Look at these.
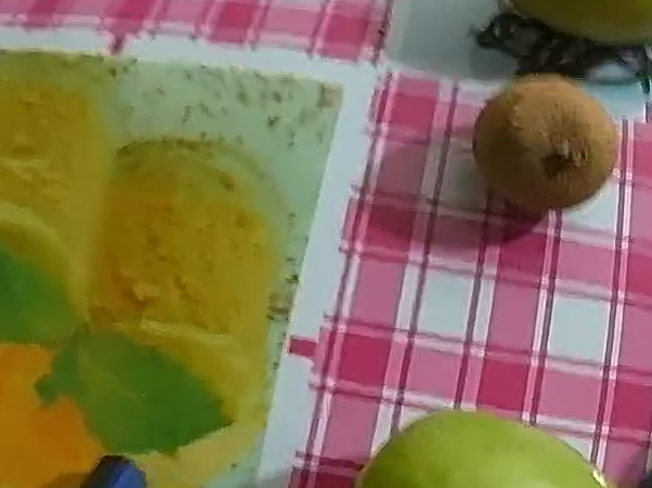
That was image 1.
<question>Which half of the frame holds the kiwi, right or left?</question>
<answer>right</answer>
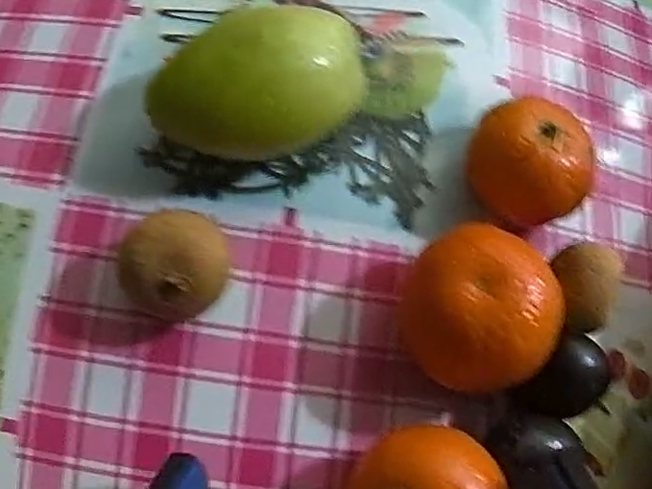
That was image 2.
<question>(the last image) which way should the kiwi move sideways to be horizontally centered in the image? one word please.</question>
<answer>right</answer>
